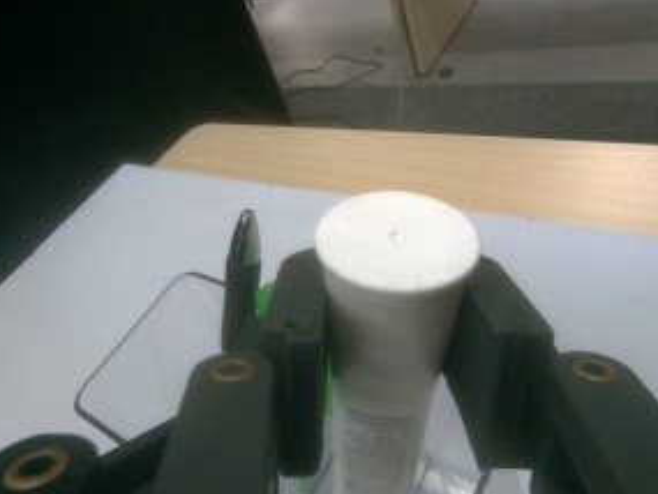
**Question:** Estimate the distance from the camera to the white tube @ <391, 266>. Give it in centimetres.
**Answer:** about 8.0 cm

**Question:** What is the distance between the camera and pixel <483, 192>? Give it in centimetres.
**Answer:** about 34.4 cm

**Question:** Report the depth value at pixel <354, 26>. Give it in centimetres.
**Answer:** about 224.4 cm

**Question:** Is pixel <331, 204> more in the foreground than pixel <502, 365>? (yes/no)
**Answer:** no

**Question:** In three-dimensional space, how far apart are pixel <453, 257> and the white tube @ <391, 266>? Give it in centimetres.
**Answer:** about 1.1 cm

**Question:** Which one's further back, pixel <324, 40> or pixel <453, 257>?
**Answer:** pixel <324, 40>

